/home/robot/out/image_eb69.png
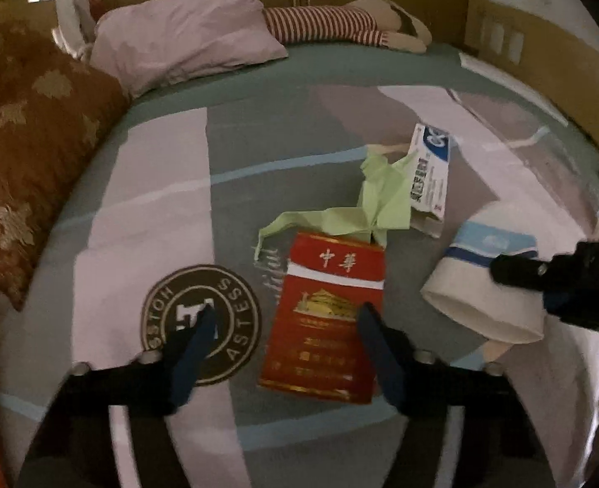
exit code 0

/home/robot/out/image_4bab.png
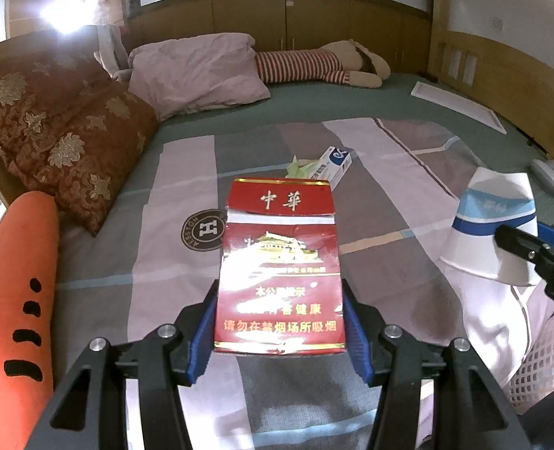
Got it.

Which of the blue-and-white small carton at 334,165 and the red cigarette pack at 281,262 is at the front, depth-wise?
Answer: It looks like the red cigarette pack is nearer.
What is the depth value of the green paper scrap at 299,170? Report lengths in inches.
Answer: 14.8 inches.
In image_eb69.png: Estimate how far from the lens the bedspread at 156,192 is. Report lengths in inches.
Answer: About 8.4 inches.
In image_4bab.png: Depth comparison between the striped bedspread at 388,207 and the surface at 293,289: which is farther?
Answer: The striped bedspread at 388,207 is more distant.
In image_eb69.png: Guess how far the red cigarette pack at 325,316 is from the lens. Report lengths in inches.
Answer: I'd say 4.9 inches.
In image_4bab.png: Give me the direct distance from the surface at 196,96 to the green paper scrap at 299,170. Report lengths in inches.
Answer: Just about 20.4 inches.
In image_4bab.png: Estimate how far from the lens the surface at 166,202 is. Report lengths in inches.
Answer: That's 15.4 inches.
